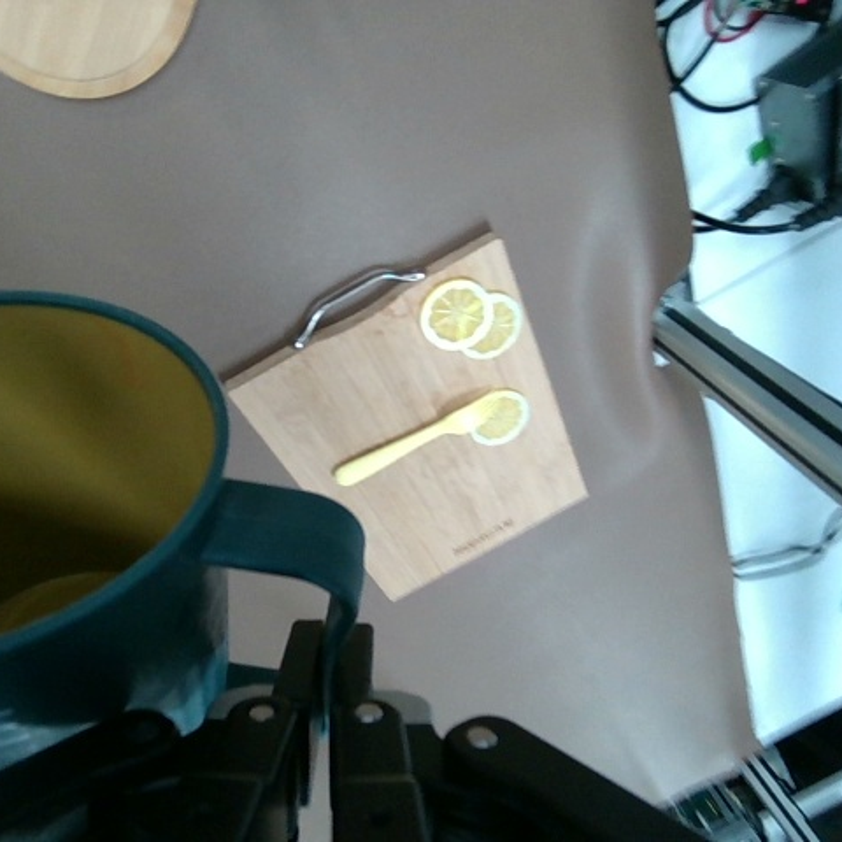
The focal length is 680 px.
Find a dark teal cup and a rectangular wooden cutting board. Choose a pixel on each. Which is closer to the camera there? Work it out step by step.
Dark teal cup: at (27, 518), depth: about 17.6 cm
Rectangular wooden cutting board: at (371, 381), depth: about 55.2 cm
Comparison: 17.6 < 55.2
Closer: dark teal cup
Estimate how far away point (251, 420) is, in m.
0.54
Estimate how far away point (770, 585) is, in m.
0.98
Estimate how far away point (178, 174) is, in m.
0.43
